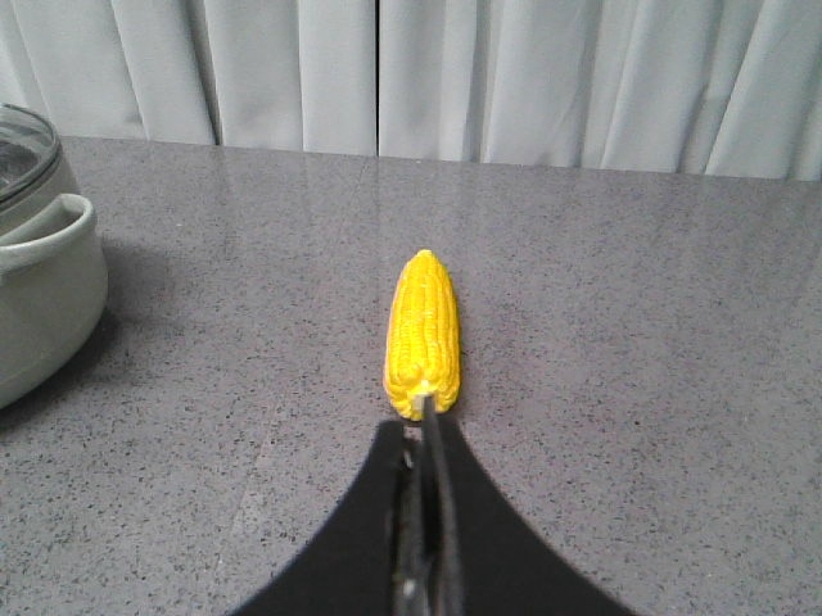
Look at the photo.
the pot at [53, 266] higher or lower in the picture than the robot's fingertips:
higher
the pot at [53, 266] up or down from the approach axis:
down
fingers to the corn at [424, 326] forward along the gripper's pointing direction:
28 cm
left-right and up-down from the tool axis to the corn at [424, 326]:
right: 1 cm; down: 9 cm
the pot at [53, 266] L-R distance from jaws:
left: 22 cm
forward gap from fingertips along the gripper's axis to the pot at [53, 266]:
26 cm
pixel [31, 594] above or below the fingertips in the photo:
below
